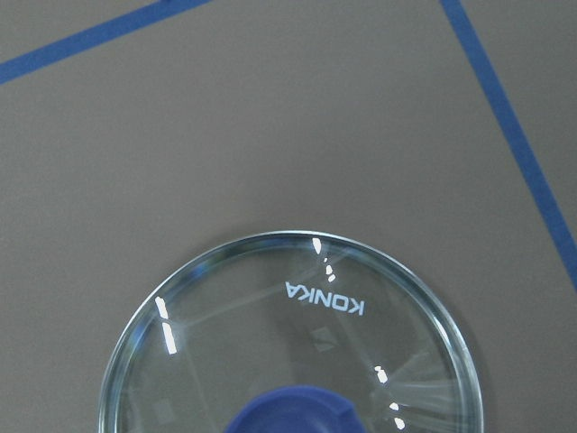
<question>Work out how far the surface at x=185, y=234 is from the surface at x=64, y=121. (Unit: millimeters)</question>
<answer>The straight-line distance between the surface at x=185, y=234 and the surface at x=64, y=121 is 83 mm.</answer>
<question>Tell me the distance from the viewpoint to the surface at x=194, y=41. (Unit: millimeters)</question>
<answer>The distance between the lens and the surface at x=194, y=41 is 215 mm.</answer>
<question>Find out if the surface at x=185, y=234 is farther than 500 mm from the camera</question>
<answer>No.</answer>
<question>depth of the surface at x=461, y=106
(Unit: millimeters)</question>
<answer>In camera coordinates, the surface at x=461, y=106 has a depth of 218 mm.</answer>
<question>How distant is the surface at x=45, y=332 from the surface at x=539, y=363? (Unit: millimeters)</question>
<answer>The 3D distance between the surface at x=539, y=363 and the surface at x=45, y=332 comes to 243 mm.</answer>
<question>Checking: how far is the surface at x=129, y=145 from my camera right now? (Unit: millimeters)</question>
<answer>From the viewpoint of this photo, the surface at x=129, y=145 is 209 mm away.</answer>
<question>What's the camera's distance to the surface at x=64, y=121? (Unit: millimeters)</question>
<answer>Looking through the camera, the surface at x=64, y=121 is about 209 mm away.</answer>
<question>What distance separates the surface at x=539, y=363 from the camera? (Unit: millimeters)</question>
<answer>The surface at x=539, y=363 is at a depth of 209 mm.</answer>
